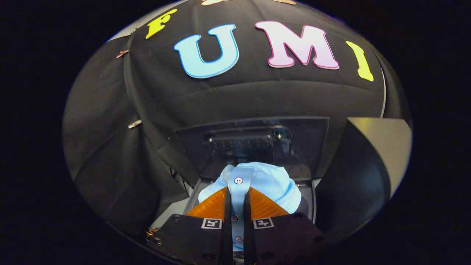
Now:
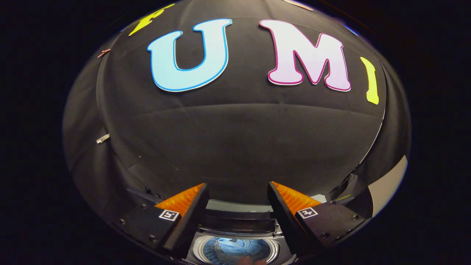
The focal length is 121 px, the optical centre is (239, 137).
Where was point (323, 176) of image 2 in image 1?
[332, 147]
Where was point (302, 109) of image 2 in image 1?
[299, 83]
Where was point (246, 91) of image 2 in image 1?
[254, 74]
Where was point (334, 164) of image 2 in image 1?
[340, 134]
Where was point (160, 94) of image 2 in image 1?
[191, 81]
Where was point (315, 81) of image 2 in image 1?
[305, 63]
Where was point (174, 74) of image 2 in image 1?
[201, 66]
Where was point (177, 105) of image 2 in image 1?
[205, 87]
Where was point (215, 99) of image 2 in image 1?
[233, 81]
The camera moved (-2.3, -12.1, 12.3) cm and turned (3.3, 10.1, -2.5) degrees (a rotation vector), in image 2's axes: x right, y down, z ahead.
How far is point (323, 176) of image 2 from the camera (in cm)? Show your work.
Match in image 1: (332, 147)
Lens distortion: too large to triangulate
Estimated depth: about 51.1 cm
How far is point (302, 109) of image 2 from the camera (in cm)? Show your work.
Match in image 1: (299, 83)
Lens distortion: too large to triangulate
Estimated depth: about 35.0 cm
